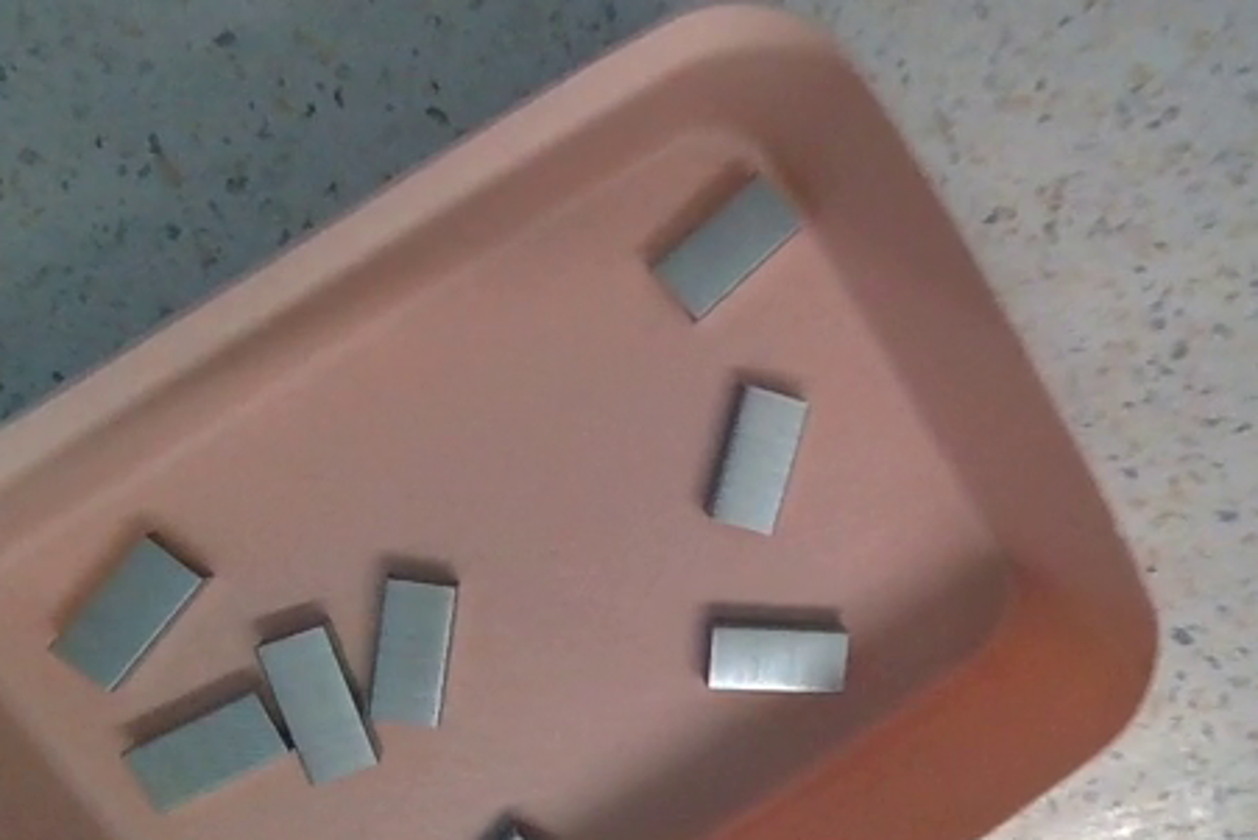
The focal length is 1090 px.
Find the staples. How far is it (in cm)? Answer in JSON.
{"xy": [779, 654], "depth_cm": 20.2}
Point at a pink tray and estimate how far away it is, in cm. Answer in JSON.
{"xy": [1061, 693], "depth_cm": 19.2}
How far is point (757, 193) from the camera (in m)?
0.191
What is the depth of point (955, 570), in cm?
21.0
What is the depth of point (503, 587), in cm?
19.7
